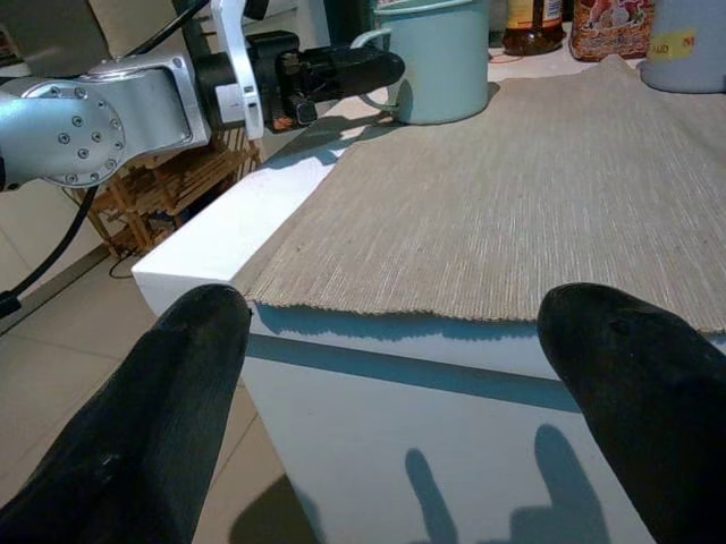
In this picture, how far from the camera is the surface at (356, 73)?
Depth: 306 mm.
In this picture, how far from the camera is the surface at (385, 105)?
Depth: 366 mm.
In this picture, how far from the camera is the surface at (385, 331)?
Depth: 192 mm.
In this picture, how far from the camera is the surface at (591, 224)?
Depth: 206 mm.
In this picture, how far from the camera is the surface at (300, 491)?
Depth: 393 mm.
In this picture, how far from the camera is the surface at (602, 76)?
Depth: 377 mm.
